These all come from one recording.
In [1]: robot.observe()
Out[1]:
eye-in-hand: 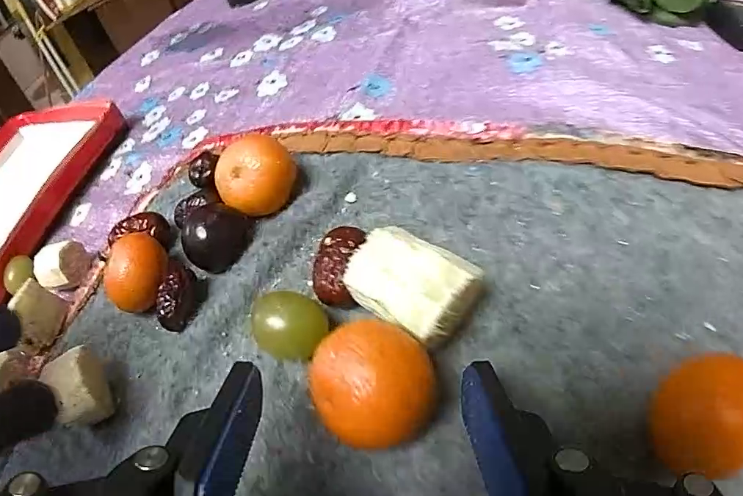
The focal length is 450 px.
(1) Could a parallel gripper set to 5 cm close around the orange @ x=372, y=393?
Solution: yes
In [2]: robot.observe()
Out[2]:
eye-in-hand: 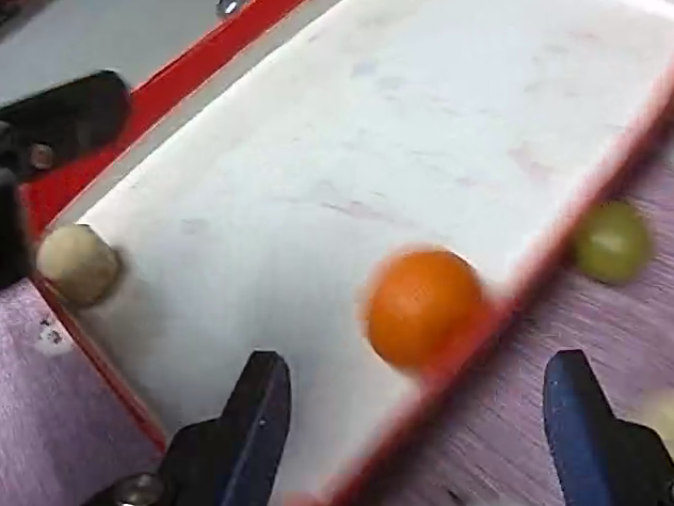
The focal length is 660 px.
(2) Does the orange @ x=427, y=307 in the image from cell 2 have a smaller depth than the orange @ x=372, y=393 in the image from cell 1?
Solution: no
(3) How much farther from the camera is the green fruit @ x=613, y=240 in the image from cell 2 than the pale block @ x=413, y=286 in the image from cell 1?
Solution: 6.6 cm
